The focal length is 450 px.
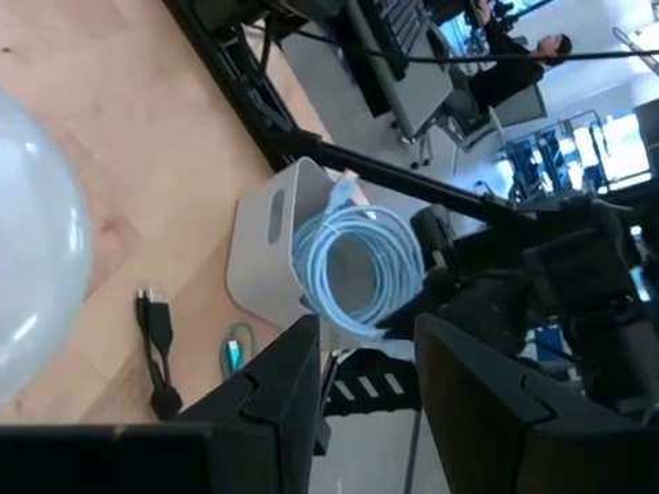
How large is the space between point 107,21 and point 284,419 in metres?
0.418

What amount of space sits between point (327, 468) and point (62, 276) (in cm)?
192.5

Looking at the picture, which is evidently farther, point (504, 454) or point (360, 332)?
point (360, 332)

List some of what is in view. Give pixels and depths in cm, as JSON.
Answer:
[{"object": "bin", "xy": [268, 247], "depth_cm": 37.8}]

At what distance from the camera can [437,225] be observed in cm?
36.9

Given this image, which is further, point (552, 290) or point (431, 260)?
point (431, 260)

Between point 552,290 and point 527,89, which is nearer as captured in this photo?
point 552,290

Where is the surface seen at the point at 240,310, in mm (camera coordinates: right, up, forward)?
(-82, -59, 408)

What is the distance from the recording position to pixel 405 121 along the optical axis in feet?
2.609

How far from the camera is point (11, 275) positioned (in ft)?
0.347

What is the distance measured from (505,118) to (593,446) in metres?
3.833

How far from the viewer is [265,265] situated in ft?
1.225

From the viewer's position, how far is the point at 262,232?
0.390m

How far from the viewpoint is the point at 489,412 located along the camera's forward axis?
69 millimetres

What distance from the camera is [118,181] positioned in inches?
13.24

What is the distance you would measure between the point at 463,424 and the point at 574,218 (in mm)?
447

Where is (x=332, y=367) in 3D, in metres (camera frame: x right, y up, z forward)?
(0.004, -0.139, 0.512)

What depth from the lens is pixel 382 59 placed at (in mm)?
773
